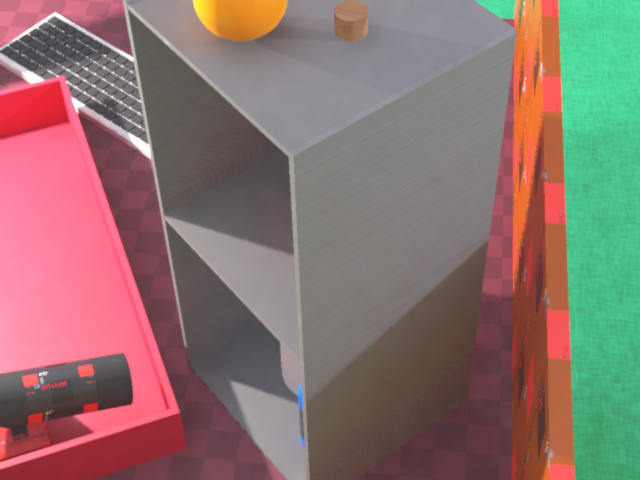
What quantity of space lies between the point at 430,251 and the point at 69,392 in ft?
1.45

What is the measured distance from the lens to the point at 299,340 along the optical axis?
1.06 m

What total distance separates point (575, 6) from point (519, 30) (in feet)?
5.05

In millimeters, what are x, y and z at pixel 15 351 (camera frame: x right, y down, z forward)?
(-371, 136, 1430)

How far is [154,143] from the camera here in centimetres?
113.1

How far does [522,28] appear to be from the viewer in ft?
5.40

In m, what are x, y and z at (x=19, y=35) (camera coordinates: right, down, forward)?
(-0.470, -0.320, 1.836)

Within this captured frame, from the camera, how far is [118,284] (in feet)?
4.91

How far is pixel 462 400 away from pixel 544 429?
347 millimetres

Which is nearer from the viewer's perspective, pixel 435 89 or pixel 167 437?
pixel 435 89

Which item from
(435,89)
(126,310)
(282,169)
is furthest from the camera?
(126,310)

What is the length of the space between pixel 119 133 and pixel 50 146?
0.10m

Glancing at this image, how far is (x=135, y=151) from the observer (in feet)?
5.45

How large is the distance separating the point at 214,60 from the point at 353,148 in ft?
0.45

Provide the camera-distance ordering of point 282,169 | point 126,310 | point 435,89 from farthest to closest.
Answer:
point 126,310, point 282,169, point 435,89

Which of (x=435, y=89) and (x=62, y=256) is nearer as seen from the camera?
(x=435, y=89)

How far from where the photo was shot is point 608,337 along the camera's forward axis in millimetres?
2430

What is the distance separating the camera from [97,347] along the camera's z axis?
4.697ft

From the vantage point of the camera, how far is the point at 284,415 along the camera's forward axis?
1359mm

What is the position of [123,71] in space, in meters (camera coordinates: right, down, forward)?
(-0.293, -0.251, 1.749)

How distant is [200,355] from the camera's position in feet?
4.61

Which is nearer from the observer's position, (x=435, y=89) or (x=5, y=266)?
(x=435, y=89)

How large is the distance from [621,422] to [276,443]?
1160 millimetres
